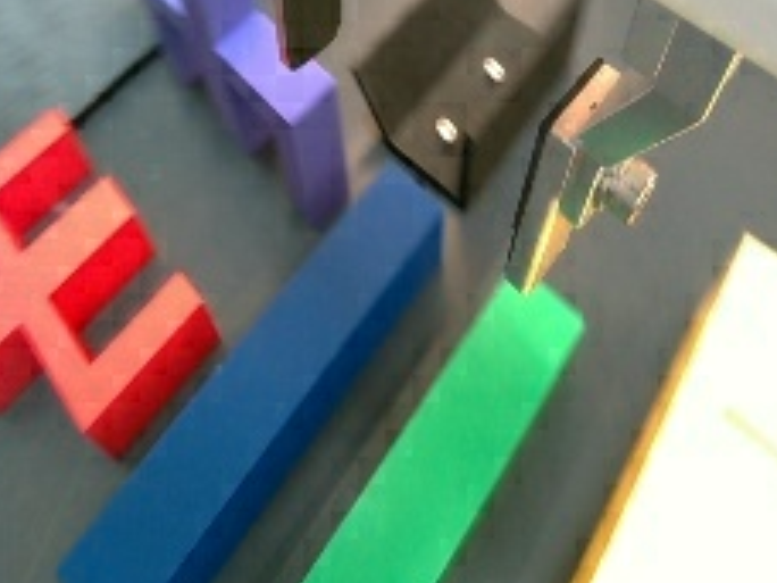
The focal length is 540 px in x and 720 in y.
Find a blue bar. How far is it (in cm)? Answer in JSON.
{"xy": [155, 554], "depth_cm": 20.5}
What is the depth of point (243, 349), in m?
0.24
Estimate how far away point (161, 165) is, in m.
0.34
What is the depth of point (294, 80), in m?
0.27
